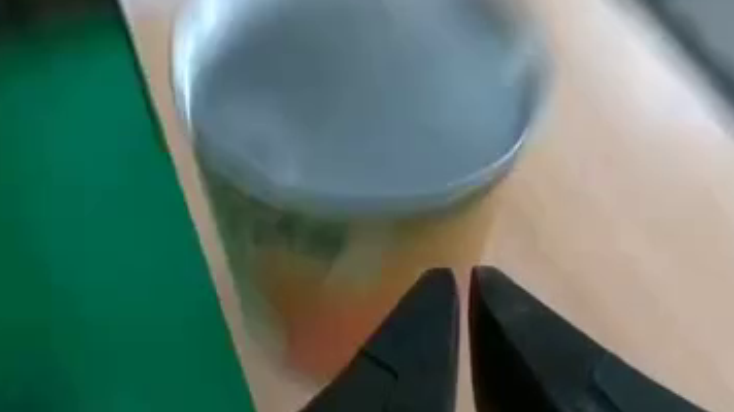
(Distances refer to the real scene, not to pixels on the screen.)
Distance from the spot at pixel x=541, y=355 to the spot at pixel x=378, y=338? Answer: 19 mm.
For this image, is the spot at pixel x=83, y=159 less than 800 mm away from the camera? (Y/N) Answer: Y.
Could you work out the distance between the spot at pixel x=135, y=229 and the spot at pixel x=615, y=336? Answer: 279 mm.
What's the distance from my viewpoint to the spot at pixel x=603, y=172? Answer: 238 mm.
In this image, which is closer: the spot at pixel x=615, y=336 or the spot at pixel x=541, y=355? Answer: The spot at pixel x=541, y=355.
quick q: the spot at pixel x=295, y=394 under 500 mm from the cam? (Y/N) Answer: Y.
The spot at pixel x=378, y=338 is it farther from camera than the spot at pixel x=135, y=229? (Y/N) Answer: N.
